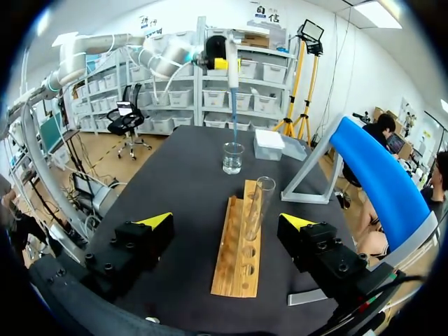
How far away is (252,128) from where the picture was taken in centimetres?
206.1

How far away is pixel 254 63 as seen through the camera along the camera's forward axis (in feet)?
4.61

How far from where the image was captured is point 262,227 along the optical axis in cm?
32.1

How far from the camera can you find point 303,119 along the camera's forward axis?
175.0 cm

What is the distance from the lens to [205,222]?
324 millimetres

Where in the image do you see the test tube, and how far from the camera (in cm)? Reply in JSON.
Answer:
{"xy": [260, 203], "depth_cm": 16.3}

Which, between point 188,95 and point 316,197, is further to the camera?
point 188,95

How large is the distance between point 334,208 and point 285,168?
23.2 centimetres

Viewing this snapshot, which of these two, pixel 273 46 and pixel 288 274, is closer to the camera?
pixel 288 274

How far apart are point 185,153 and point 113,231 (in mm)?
378

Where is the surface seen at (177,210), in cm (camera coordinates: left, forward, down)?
(12.4, 34.4, 12.0)

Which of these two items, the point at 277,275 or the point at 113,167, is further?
the point at 113,167

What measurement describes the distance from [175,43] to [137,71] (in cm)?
180.3

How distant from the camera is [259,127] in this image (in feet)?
6.77

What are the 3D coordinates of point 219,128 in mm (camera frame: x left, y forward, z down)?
(39, 756, -182)

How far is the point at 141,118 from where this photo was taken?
1647 mm

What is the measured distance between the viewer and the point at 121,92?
178.1 cm

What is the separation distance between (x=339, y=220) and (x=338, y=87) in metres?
2.56
